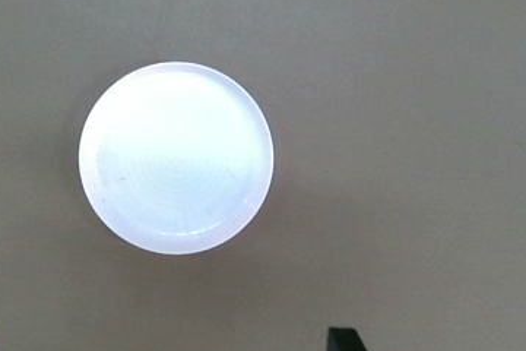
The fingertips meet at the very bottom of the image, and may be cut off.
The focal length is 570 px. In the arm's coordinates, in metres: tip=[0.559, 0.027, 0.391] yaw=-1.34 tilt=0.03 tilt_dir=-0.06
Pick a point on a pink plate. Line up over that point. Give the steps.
Pink plate: pixel (174, 158)
Where the gripper would land: (185, 161)
Error right in the image ≈ -0.011 m
Error up in the image ≈ 0.003 m
Image right, in the arm's axes = (cos(yaw), sin(yaw)) = (cos(-1.34), sin(-1.34)) = (0.229, -0.973)
Image up, in the arm's axes = (-sin(yaw), cos(yaw)) = (0.973, 0.229)
Move = error right · image right + error up · image up = -0.011 · (0.229, -0.973) + 0.003 · (0.973, 0.229) = (0.000, 0.011) m
Target = tip + move = (0.559, 0.027) + (0.000, 0.011) = (0.559, 0.038) m
Length of the move = √(0.000² + 0.011²) = 0.011 m
Already lined up (within 0.02 m)? 0.011 < 0.02, so yes
